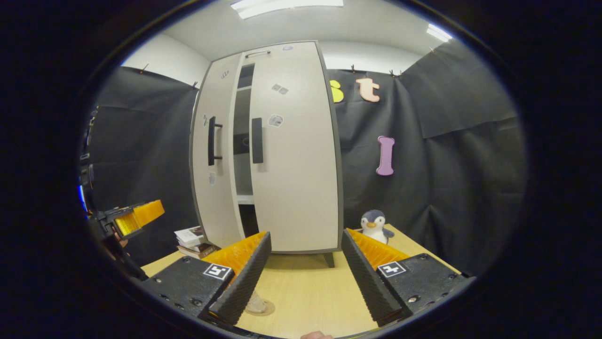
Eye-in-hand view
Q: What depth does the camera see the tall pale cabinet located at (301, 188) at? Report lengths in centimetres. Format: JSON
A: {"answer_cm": 42.3}
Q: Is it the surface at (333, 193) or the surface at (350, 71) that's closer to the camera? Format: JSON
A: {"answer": "surface at (333, 193)"}
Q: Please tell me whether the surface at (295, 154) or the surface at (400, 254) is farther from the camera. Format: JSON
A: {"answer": "surface at (295, 154)"}
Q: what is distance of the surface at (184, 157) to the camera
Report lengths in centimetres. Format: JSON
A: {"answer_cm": 81.5}
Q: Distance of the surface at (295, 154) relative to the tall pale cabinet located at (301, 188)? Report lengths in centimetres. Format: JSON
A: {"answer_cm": 11.1}
